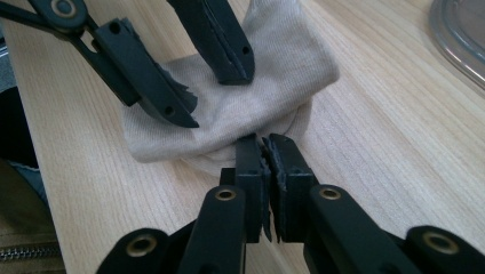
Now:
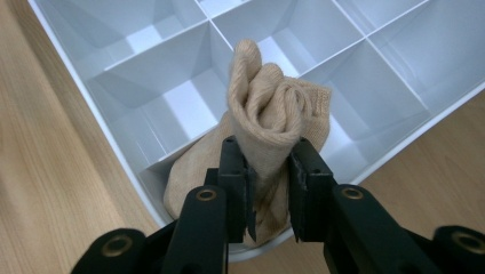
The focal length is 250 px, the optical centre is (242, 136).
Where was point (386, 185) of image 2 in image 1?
out of view
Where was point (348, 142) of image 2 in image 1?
out of view
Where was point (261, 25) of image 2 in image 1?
out of view
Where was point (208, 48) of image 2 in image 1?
out of view
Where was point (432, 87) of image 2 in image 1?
out of view
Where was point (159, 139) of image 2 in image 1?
out of view
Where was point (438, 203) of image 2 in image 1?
out of view
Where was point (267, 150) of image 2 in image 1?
moved
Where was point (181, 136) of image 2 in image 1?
out of view
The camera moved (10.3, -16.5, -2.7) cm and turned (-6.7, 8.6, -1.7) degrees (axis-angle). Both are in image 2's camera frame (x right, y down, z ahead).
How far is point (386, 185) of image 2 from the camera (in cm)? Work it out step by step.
Match in image 1: out of view, so can't triangulate
Estimated depth ≈ 19.1 cm
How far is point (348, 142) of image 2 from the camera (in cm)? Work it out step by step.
Match in image 1: out of view, so can't triangulate
Estimated depth ≈ 19.7 cm
